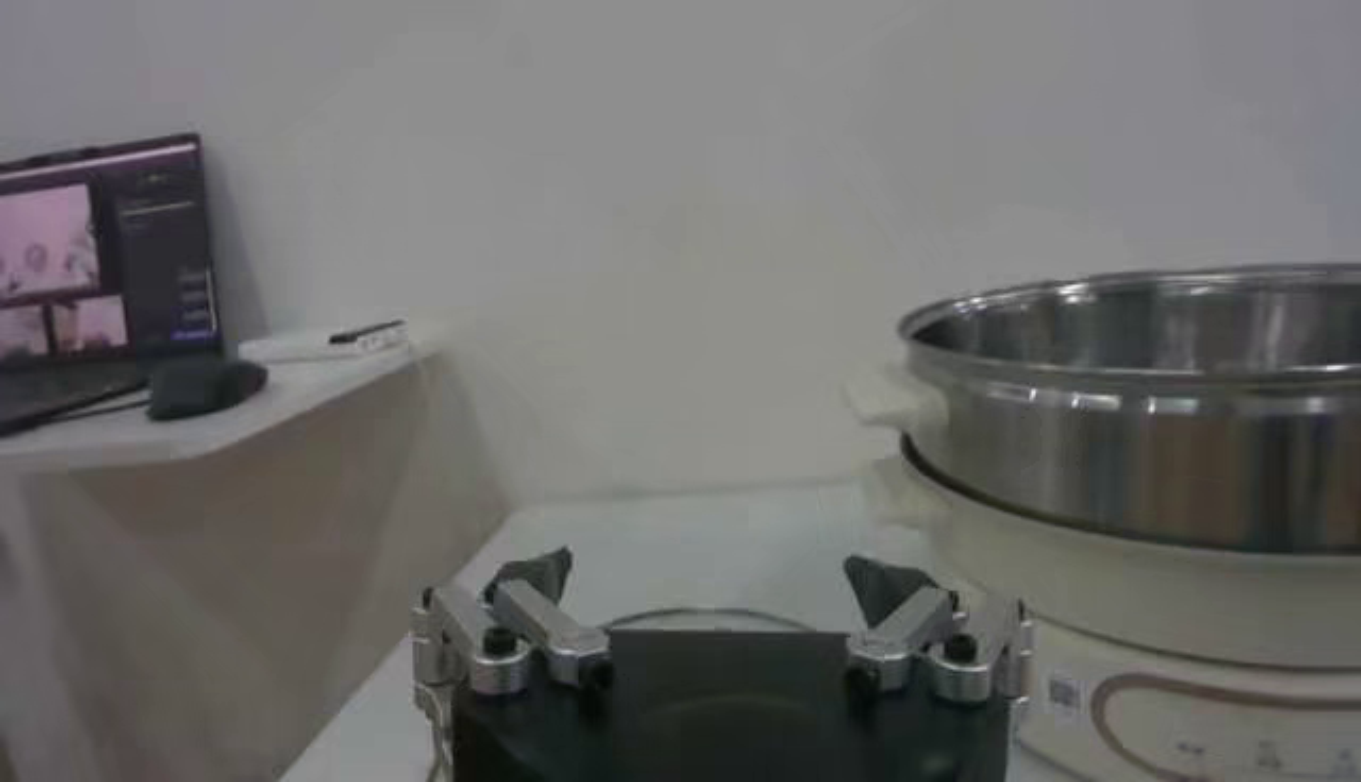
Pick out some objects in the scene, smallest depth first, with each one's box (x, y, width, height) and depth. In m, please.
stainless steel steamer pot: [878, 264, 483, 291]; 0.273 m
white electric cooker: [868, 459, 493, 323]; 0.311 m
black computer mouse: [147, 357, 121, 64]; 0.535 m
white router box: [238, 323, 170, 40]; 0.726 m
black laptop: [0, 134, 221, 300]; 0.799 m

